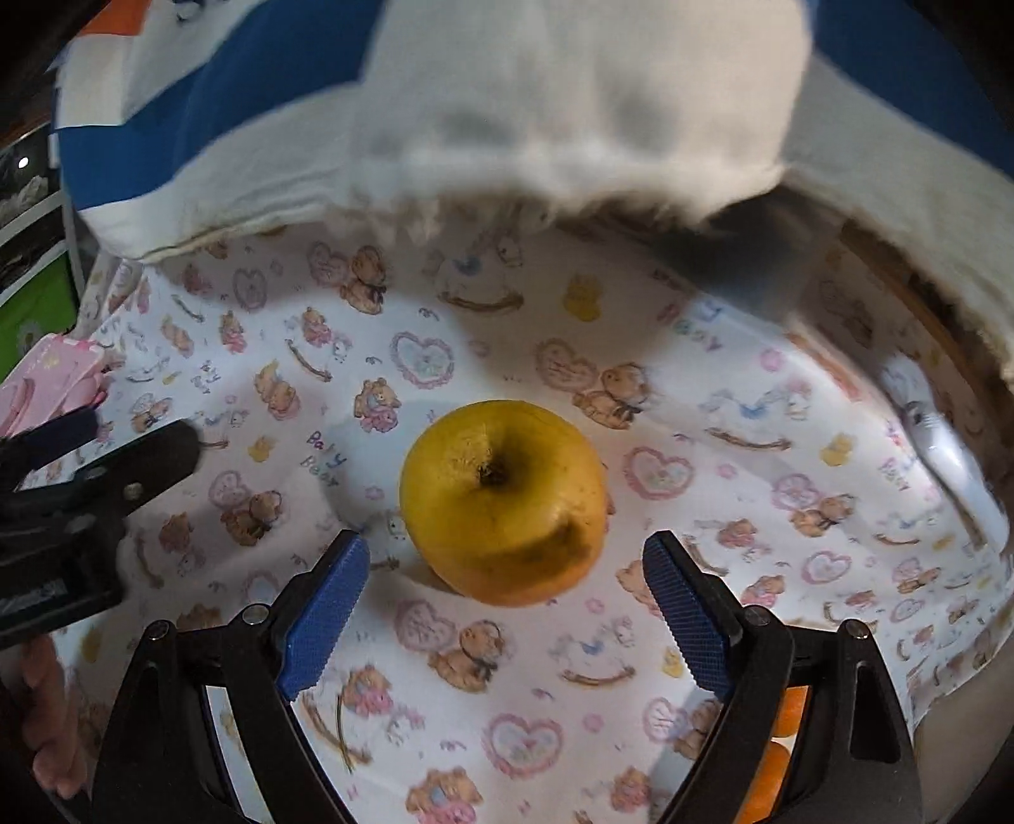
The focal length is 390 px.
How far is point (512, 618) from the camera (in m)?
0.173
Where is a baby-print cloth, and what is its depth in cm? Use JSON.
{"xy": [443, 355], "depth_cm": 18.8}
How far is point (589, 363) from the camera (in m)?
0.160
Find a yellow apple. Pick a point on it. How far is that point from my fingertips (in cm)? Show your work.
Where the fingertips would meet: at (510, 534), depth ≈ 12.9 cm
Yellow apple: at (503, 501), depth ≈ 13.1 cm
Forward = object depth - fingertip depth = 13.1 - 12.9 = 0.2 cm
Right of the fingertips ≈ -0.2 cm
Down from the fingertips ≈ -1.1 cm
Total distance = √(forward² + right² + down²) = √(0.2² + (-0.2)² + (-1.1)²) = 1.1 cm
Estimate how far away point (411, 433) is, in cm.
21.5
